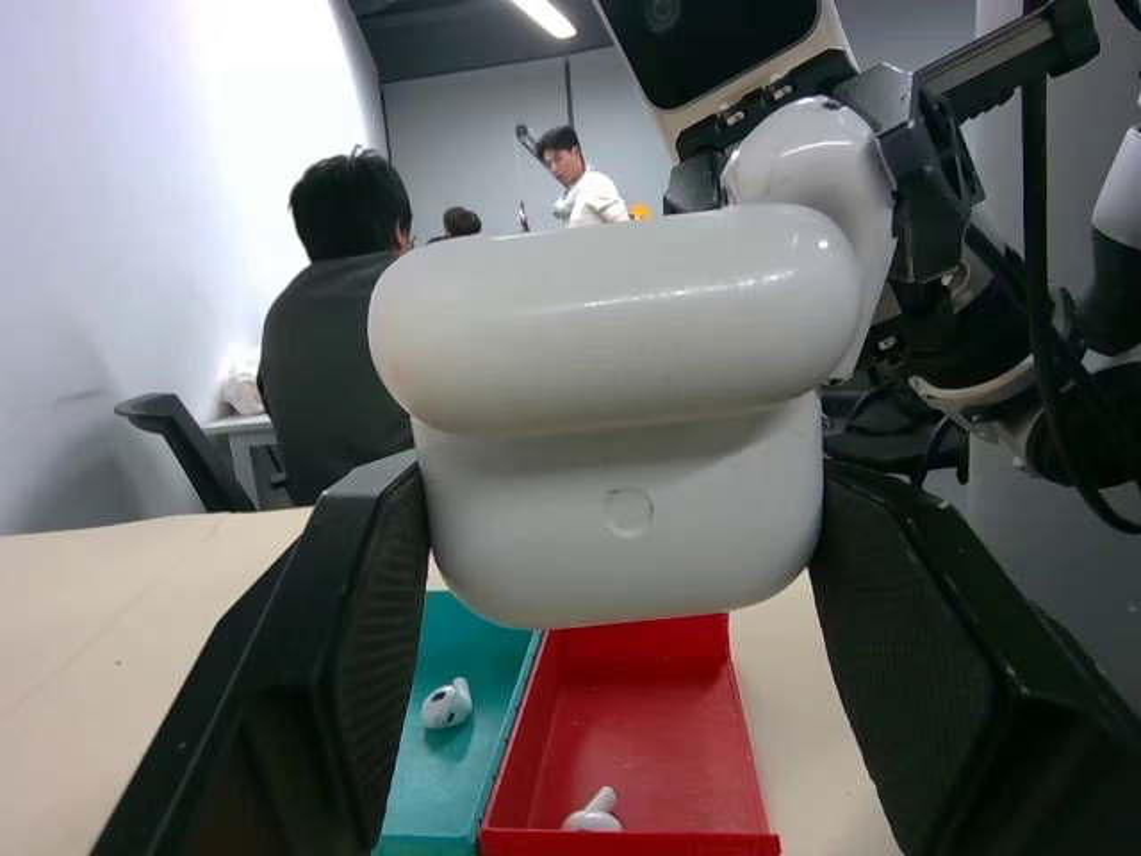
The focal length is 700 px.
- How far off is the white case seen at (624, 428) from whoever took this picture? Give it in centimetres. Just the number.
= 8.3
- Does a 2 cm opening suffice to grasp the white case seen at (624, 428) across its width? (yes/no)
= no
